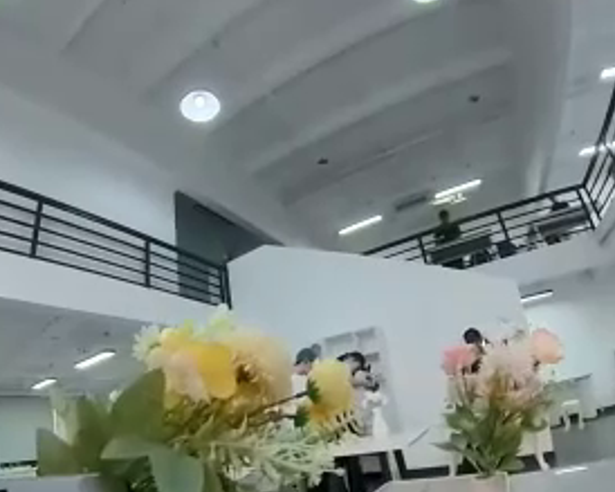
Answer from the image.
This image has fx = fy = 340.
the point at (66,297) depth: 2.83 meters
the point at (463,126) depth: 5.52 meters
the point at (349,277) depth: 4.10 meters
